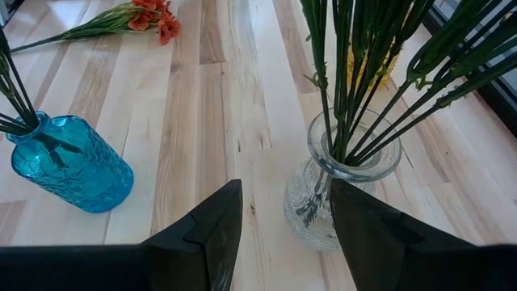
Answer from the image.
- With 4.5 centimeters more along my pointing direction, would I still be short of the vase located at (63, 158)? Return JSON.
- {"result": true}
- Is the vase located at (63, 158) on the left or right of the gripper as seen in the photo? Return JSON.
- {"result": "left"}
